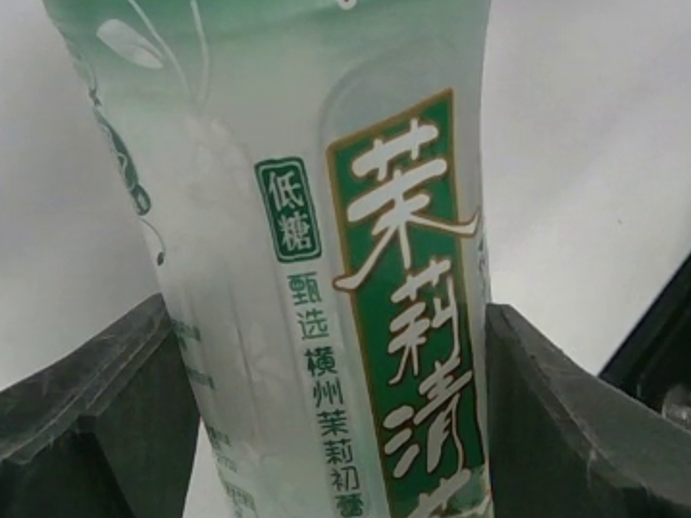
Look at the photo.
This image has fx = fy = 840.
estimated 3D distance, pixel (632, 56) to pixel (493, 83):
0.101 metres.
lens-to-pixel (335, 72) distance:
0.093 metres.
lens-to-pixel (632, 56) distance:
0.425 metres.
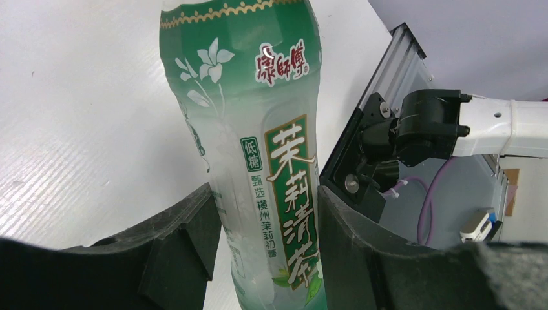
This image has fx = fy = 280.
estimated 3D distance, pixel (413, 225) to pixel (474, 63):
0.373 metres.
lens-to-pixel (263, 22) distance:
0.084 metres.
lens-to-pixel (91, 144) distance:
0.255 metres.
